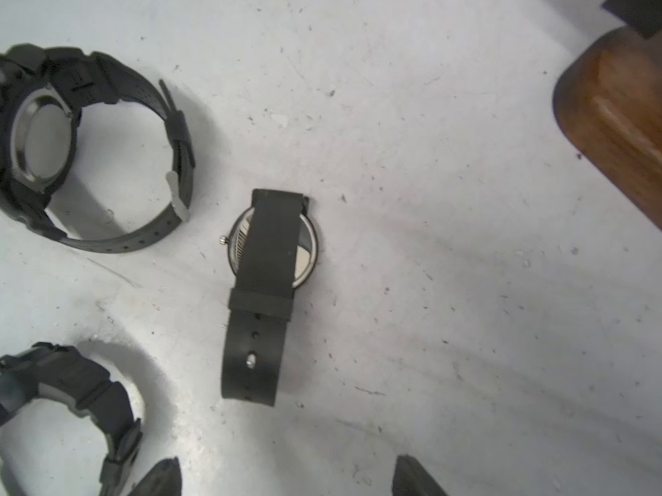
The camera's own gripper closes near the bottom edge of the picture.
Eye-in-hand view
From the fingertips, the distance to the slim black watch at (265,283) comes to 5.7 cm.
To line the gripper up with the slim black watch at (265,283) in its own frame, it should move 0.8 cm to the left and 3.8 cm up.
